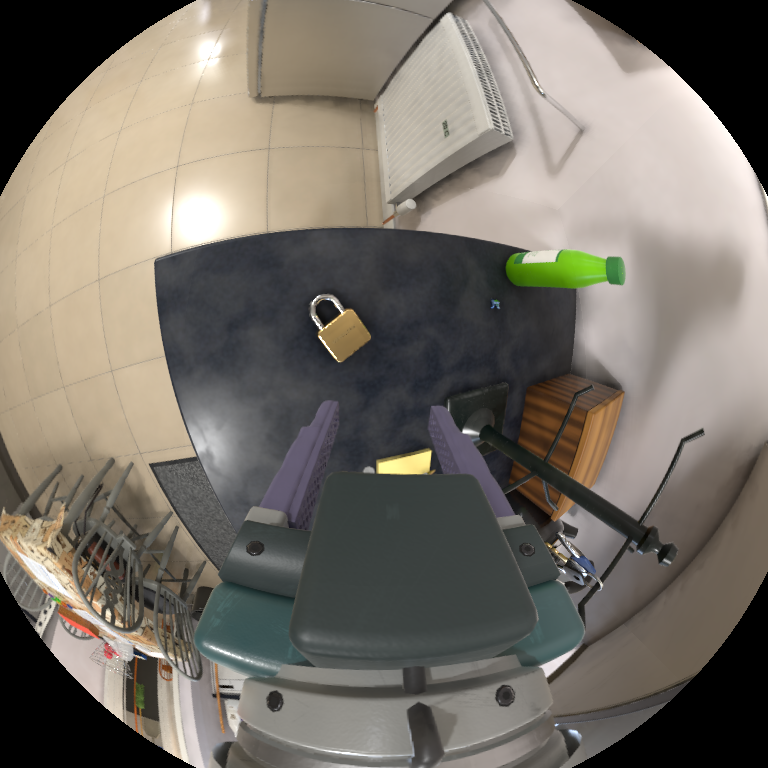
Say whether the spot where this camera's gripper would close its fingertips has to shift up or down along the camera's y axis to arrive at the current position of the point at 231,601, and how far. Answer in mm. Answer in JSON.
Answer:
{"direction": "down", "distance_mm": 23}

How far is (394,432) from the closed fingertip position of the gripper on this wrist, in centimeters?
13.4

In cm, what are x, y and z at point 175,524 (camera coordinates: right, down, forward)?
(-128.0, 86.2, 104.3)

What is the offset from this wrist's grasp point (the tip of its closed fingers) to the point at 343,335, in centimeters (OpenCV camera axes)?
(-3.7, -6.4, 5.9)

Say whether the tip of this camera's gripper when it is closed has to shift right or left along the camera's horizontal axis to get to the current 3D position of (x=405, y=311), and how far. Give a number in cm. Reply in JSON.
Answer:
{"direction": "right", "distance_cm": 2.2}

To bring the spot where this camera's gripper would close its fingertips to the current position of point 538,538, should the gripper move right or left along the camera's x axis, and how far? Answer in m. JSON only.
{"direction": "right", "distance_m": 0.041}

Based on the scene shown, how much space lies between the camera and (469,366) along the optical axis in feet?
1.017

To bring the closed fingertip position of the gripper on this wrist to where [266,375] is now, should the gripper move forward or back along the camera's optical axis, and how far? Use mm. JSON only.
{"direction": "forward", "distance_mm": 57}

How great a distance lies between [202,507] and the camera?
3.574 ft

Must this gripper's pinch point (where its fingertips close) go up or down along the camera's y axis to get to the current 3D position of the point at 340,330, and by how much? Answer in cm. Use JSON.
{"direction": "up", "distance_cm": 6.8}

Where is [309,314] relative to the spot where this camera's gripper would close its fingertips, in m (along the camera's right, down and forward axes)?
(-0.066, -0.082, 0.048)

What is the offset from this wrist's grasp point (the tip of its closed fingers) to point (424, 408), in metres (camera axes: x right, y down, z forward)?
(0.048, 0.009, 0.134)

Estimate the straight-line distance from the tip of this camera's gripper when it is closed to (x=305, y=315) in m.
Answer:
0.123

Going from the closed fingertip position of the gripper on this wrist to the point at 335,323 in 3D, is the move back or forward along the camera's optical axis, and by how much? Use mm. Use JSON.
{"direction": "forward", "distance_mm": 53}

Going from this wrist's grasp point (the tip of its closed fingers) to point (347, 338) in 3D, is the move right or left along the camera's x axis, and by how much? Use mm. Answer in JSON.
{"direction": "left", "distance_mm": 33}

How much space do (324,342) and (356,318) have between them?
1.42 inches

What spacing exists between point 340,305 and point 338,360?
0.050m

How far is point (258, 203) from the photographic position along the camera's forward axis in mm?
827

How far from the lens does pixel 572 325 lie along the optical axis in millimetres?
384

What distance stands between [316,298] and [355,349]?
59 millimetres
